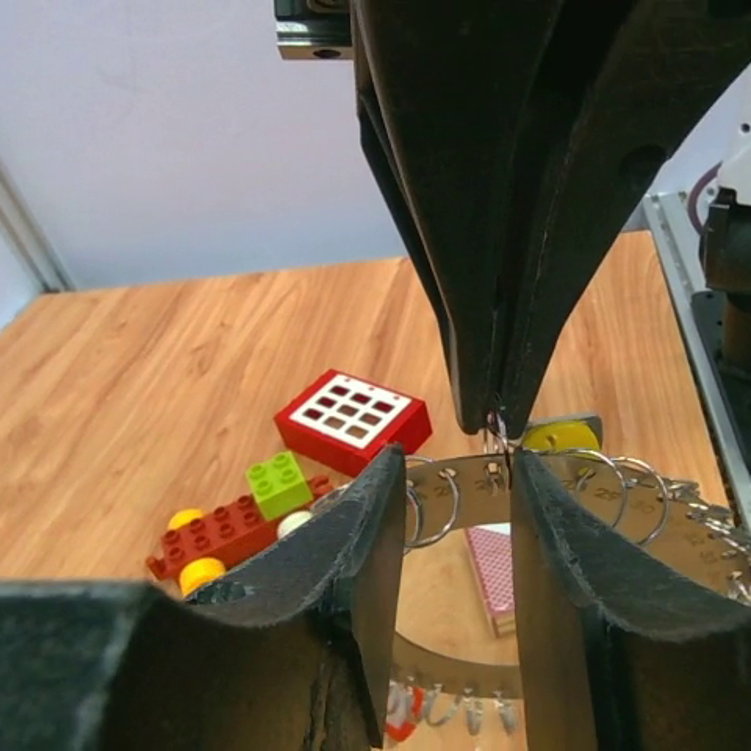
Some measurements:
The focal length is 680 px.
Would someone be mistaken to describe the small green studded brick at (x=280, y=488) as smaller than the red block at (x=344, y=418)? Answer: No
Centered and lined up on top of the red block at (x=344, y=418), would the small green studded brick at (x=280, y=488) extend past both ends of it? Answer: No
